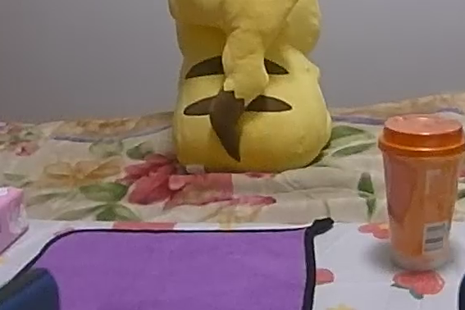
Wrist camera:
**Question:** If the yellow plush toy were put where the orange cup is and the orange cup where the yellow plush toy is, would the orange cup be moving toward the camera?
A. yes
B. no
**Answer:** B. no

**Question:** Sorting items by how far they are from the camera, closest first, does the yellow plush toy come after the orange cup?
A. no
B. yes
**Answer:** B. yes

**Question:** Would denying that the orange cup is to the left of the yellow plush toy be a mistake?
A. no
B. yes
**Answer:** A. no

**Question:** If a horizontal line swept down the image from its top edge, which would it touch first, the yellow plush toy or the orange cup?
A. the orange cup
B. the yellow plush toy
**Answer:** B. the yellow plush toy

**Question:** Turn this picture upside down. Is the orange cup then on the right or left of the yellow plush toy?
A. left
B. right
**Answer:** A. left

**Question:** With a gradient filter shading the upper part of the frame, which of the orange cup or the yellow plush toy receives heavier shading?
A. the orange cup
B. the yellow plush toy
**Answer:** B. the yellow plush toy

